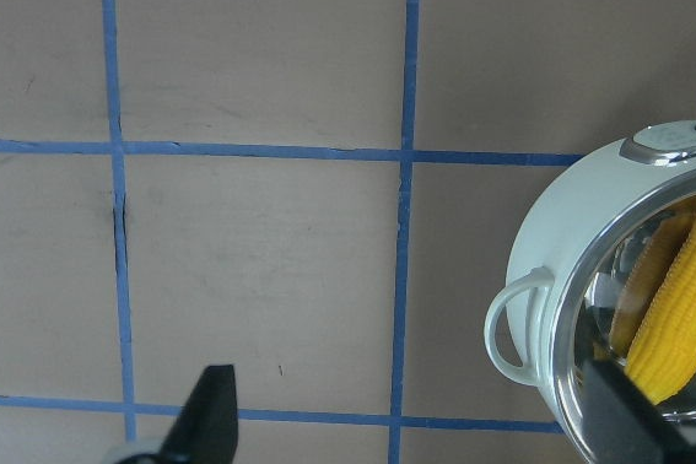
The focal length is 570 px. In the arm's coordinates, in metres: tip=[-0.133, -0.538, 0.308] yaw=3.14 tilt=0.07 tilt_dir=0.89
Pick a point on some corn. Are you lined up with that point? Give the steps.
Corn: pixel (653, 264)
Spot straight below the gripper: (392, 181)
Gap right in the image ~ 0.195 m
Gap up in the image ~ -0.058 m
Image right, in the arm's axes = (cos(yaw), sin(yaw)) = (cos(3.14), sin(3.14)) = (-1.000, 0.002)
Image up, in the arm's axes = (-sin(yaw), cos(yaw)) = (-0.002, -1.000)
Move = gap right * image right + gap up * image up = 0.195 * (-1.000, 0.002) + (-0.058) * (-0.002, -1.000) = (-0.195, 0.058) m
Target = tip + move = (-0.133, -0.538) + (-0.195, 0.058) = (-0.328, -0.480) m
Distance to move = sqrt((-0.195)**2 + 0.058**2) = 0.203 m
Lined up (within 0.02 m)? 0.203 >= 0.02, so no
